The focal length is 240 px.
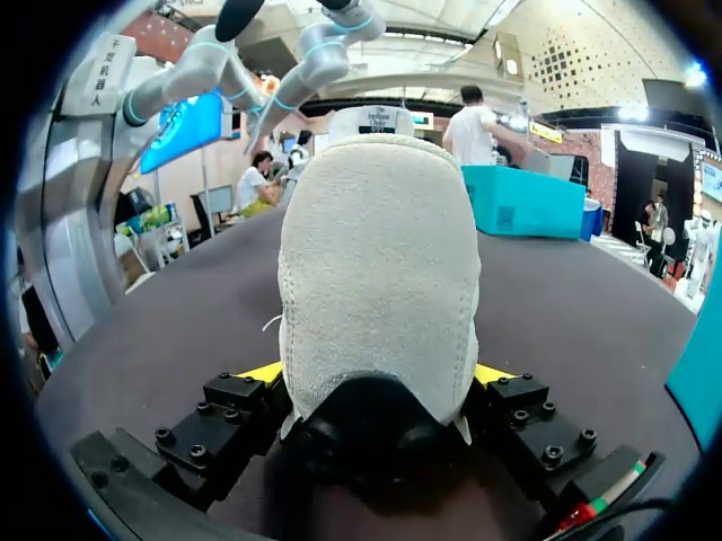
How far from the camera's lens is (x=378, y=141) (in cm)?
6.8

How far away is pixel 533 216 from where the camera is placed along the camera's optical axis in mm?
414

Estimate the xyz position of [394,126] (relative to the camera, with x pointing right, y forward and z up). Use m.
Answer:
(0.014, 0.163, 0.121)

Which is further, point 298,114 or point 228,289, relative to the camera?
point 298,114

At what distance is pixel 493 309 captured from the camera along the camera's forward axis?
20.1 centimetres

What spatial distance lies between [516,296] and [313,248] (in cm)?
22.5

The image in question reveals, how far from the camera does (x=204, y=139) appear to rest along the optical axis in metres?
0.921

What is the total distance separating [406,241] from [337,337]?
0.034 metres

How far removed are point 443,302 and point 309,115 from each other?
770.6 cm

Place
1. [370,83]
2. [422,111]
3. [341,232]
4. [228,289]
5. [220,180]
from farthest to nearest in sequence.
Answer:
1. [422,111]
2. [370,83]
3. [220,180]
4. [228,289]
5. [341,232]

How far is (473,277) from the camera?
7.1cm

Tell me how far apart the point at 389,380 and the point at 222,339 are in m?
0.166

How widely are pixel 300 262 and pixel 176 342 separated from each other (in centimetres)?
18.9

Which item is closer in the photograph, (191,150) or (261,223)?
(261,223)

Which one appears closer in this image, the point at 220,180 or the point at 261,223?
the point at 261,223

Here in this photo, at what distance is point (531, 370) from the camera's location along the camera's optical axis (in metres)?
0.129

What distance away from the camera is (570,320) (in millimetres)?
171

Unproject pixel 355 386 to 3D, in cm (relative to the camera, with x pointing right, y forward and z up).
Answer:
(-0.6, 6.3, -3.1)

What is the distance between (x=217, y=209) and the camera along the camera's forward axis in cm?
234.5

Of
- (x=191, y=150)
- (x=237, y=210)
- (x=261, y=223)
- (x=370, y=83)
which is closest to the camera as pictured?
(x=261, y=223)

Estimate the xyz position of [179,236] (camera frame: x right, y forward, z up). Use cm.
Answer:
(-183.1, 162.5, 38.4)

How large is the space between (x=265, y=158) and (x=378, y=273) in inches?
131.44

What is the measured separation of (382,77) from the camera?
475.8cm
